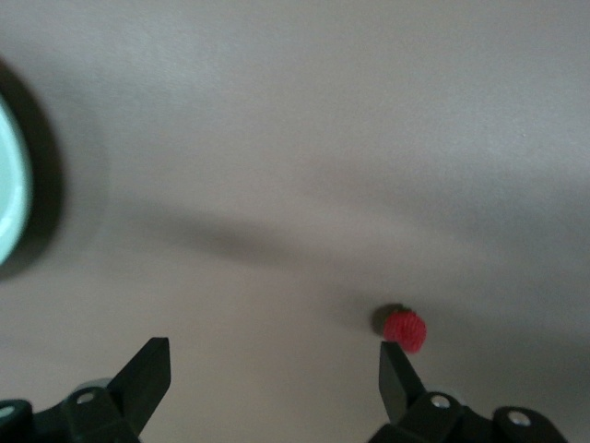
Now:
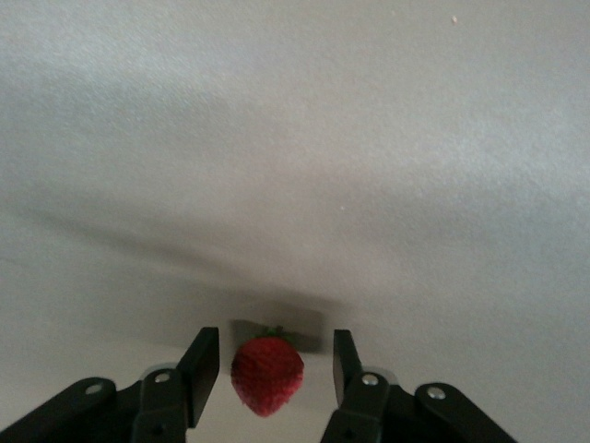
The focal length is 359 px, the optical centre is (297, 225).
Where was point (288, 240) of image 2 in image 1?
[417, 254]
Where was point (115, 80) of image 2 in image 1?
[327, 165]
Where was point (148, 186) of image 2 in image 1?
[339, 224]
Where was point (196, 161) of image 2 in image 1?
[369, 210]
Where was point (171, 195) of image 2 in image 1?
[351, 228]
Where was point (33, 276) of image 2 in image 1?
[263, 274]
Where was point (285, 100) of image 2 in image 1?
[423, 177]
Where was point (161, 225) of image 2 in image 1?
[344, 245]
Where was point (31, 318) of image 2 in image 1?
[258, 299]
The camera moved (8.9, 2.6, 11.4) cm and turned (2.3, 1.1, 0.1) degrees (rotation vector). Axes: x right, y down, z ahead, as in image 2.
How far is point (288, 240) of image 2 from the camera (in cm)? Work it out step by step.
In image 1: (417, 254)
Lens distortion: small
Corrected for the turn = (417, 254) rotated by (-2.3, -1.1, -0.1) degrees = (410, 268)
Parallax in x = 410 − 288 = 122 px
Pixels from centre = 410 − 297 = 113 px
Depth = (focal length × move right − pixels from centre × move ahead) ÷ parallax = (359 × 8.9 − 113 × 11.4) ÷ 122 = (3195.1 − 1288.2) ÷ 122 = 1906.9 ÷ 122 = 15.6 cm
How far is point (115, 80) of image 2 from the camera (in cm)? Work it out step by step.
In image 1: (327, 165)
Lens distortion: small
Corrected for the turn = (327, 165) rotated by (-2.3, -1.1, -0.1) degrees = (320, 180)
Parallax in x = 320 − 115 = 205 px
Pixels from centre = 320 − 297 = 23 px
Depth = (focal length × move right − pixels from centre × move ahead) ÷ parallax = (359 × 8.9 − 23 × 11.4) ÷ 205 = (3195.1 − 262.2) ÷ 205 = 2932.9 ÷ 205 = 14.3 cm
